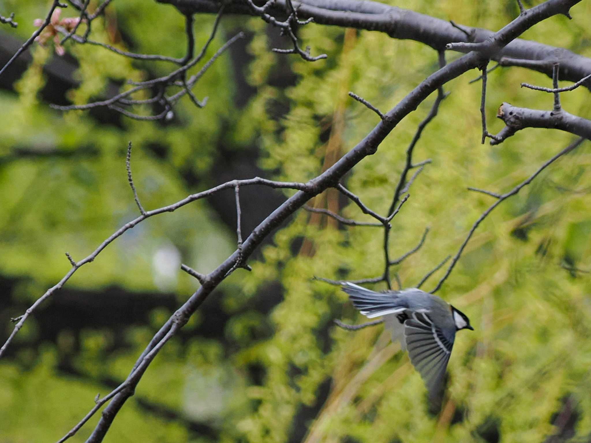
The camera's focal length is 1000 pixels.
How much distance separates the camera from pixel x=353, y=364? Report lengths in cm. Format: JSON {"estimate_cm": 130}
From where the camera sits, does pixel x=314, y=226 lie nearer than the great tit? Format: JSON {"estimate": false}
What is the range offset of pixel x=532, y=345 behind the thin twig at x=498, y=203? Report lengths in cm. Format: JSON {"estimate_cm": 29}
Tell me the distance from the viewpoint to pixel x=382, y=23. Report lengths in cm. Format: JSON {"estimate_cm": 98}
